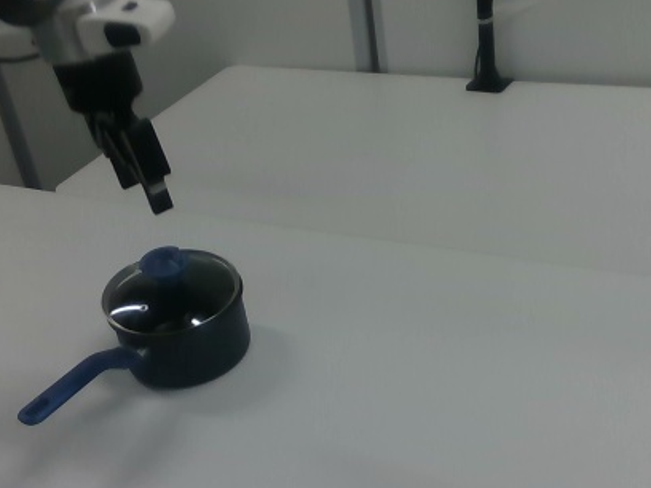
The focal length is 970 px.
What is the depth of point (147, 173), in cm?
93.5
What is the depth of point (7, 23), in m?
0.793
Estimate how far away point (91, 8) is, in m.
0.880
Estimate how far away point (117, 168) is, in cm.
104.1
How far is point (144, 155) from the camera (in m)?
0.929
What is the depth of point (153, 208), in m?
0.978
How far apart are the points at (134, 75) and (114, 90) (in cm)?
3.1
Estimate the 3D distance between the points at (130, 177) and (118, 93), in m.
0.142
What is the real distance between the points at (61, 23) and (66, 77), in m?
0.058
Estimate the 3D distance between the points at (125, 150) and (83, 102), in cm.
6.4
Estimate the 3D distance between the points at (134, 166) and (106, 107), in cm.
6.3
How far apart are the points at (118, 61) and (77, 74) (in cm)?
4.1
